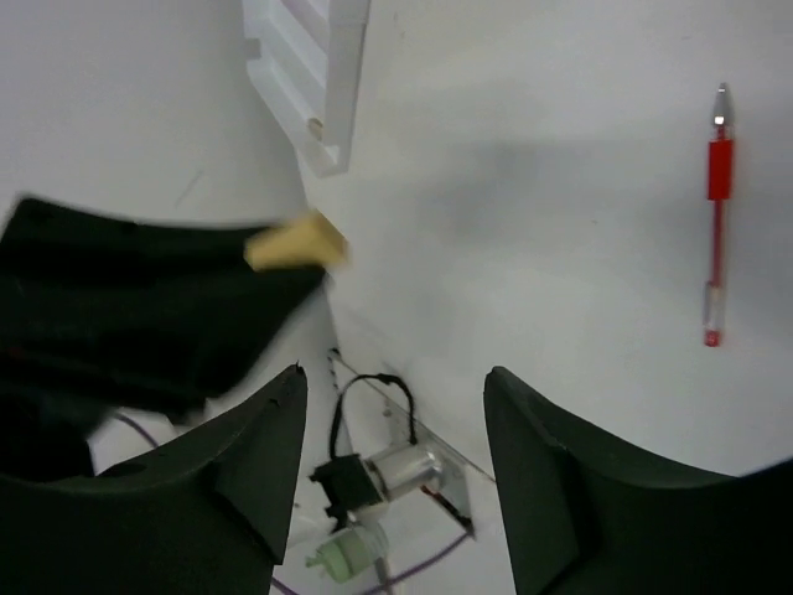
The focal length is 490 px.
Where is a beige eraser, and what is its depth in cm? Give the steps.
Location: (310, 241)
Edge pixels: (294, 219), (296, 265)
Span in pixels = √((296 − 294)² + (265 − 219)²) = 46 px
True span ≈ 1.7 cm
Depth = focal length × true span / span in pixels = 490 × 1.7 / 46 = 18.1 cm
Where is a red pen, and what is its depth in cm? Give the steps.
Location: (720, 154)
Edge pixels: (712, 346), (724, 84)
Span in pixels = √((724 − 712)² + (346 − 84)²) = 262 px
True span ≈ 13.9 cm
Depth = focal length × true span / span in pixels = 490 × 13.9 / 262 = 26.0 cm
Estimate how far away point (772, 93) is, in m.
0.219
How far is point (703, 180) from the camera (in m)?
0.256
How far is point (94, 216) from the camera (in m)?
0.201
